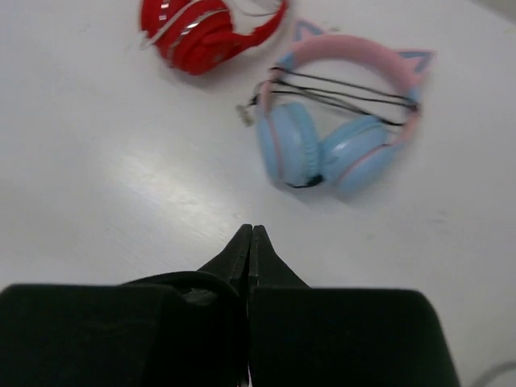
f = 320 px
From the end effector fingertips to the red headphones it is 26.4 cm.
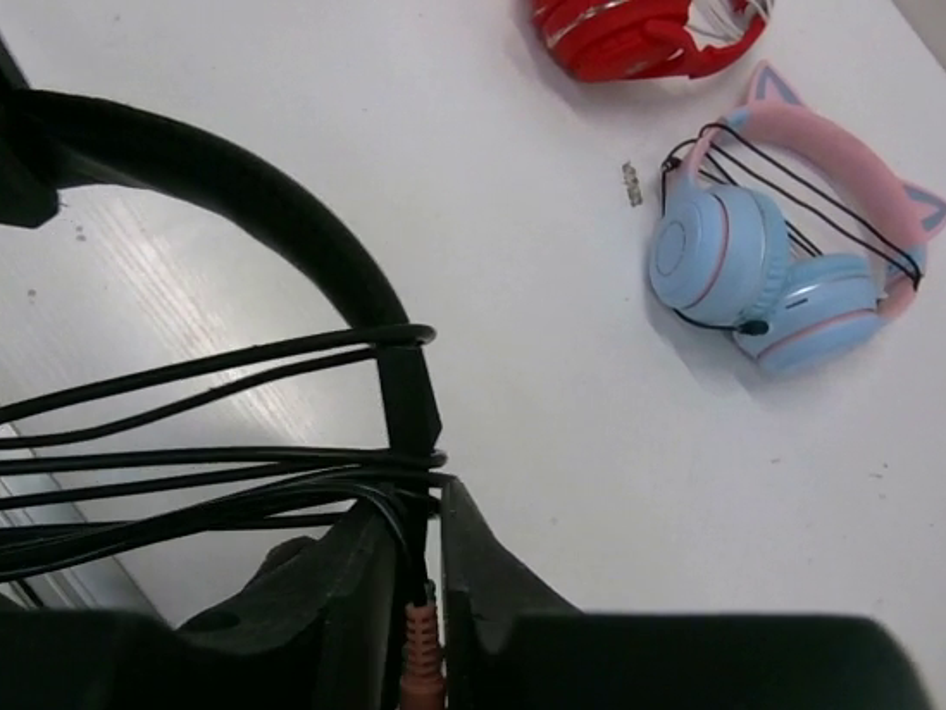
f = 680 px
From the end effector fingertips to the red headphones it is 36.0 cm.
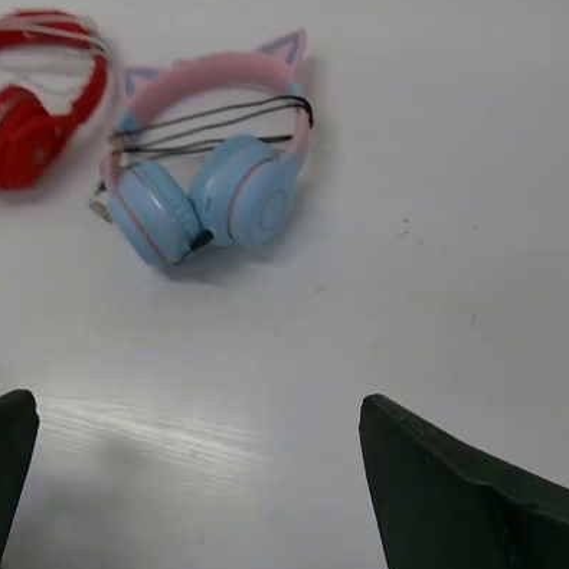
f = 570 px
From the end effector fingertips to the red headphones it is 39.8 cm.
